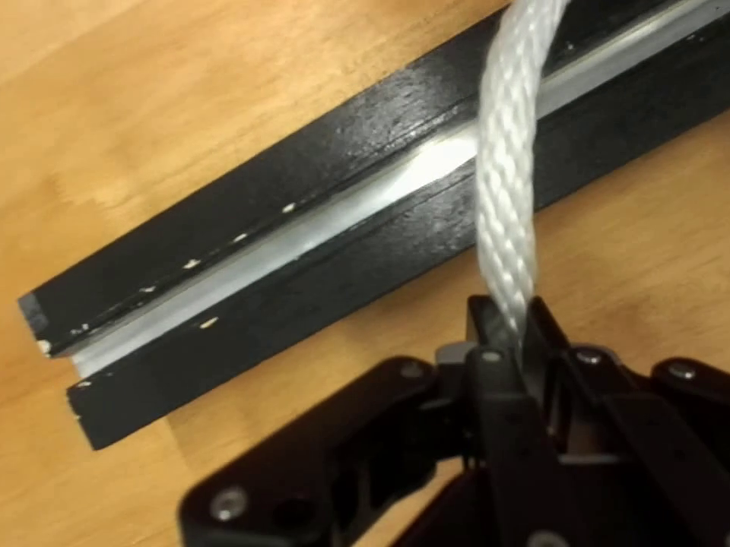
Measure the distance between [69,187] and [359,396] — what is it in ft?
0.802

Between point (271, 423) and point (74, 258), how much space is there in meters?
0.130

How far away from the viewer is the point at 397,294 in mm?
255

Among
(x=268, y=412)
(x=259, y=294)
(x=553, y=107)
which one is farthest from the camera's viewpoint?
(x=268, y=412)

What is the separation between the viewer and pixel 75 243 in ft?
0.961

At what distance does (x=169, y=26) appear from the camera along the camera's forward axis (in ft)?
0.926

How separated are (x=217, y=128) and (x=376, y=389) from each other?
0.201 metres

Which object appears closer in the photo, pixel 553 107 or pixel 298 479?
pixel 298 479

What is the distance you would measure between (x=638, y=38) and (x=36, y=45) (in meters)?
0.287

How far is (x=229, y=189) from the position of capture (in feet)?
0.692

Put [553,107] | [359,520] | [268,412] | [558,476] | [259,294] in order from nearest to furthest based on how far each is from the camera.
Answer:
[558,476] < [359,520] < [553,107] < [259,294] < [268,412]

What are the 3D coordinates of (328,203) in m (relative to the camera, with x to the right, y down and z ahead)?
(-0.013, -0.026, 0.205)

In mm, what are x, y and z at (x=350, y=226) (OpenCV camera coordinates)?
(-5, -17, 202)

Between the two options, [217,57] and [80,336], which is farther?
[217,57]

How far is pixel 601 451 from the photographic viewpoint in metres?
0.100

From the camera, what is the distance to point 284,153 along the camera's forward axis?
20.6 cm

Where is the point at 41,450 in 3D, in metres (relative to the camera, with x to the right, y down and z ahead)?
(-0.163, 0.090, 0.296)

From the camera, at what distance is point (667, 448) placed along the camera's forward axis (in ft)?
0.282

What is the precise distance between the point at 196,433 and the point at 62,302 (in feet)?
0.300

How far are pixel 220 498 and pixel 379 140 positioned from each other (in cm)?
14.1

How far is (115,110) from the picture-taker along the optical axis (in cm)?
28.9

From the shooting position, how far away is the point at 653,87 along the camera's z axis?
0.586 ft
